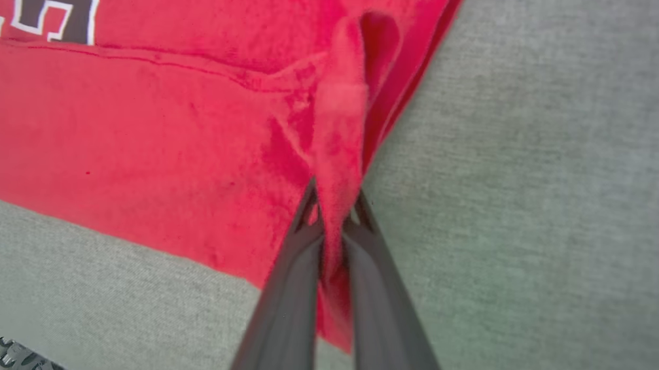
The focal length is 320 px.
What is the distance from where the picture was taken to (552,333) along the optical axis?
0.338 feet

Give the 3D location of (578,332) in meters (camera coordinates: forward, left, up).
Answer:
(0.101, -0.079, -0.047)

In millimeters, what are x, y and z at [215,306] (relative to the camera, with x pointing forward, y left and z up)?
(133, 46, -49)

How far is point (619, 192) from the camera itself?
92 mm

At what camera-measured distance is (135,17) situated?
120 mm

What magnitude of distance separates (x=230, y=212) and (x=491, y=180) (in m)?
0.09

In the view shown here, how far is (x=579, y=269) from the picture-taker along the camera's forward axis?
0.322ft

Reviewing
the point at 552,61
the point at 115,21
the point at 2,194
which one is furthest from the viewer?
the point at 2,194

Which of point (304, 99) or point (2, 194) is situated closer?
point (304, 99)

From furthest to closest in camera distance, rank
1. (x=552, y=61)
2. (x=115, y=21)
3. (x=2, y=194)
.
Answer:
(x=2, y=194)
(x=115, y=21)
(x=552, y=61)

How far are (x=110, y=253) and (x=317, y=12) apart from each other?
0.444 feet

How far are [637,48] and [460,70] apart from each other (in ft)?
0.16

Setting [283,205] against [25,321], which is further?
[25,321]

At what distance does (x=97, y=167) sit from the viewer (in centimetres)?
13.0

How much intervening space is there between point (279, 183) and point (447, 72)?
0.07 m

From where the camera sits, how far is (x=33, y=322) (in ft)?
0.55

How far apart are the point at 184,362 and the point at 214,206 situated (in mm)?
75

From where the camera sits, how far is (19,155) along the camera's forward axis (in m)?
0.14

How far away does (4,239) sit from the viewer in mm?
162

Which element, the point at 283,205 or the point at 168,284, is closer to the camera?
the point at 283,205

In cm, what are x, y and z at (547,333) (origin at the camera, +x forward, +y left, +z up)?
(10.3, -7.0, -4.8)

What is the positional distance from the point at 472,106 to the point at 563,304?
0.225 ft

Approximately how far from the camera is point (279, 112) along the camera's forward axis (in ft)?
0.34
